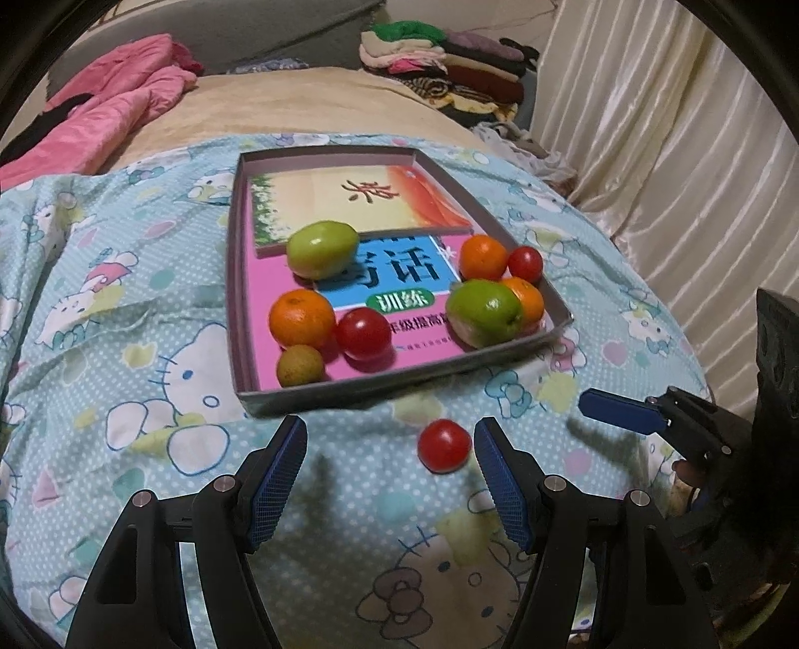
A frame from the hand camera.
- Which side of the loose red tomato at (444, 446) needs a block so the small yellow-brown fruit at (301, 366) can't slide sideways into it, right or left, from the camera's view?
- left
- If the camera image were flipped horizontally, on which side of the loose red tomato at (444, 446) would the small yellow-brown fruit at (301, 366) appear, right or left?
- right
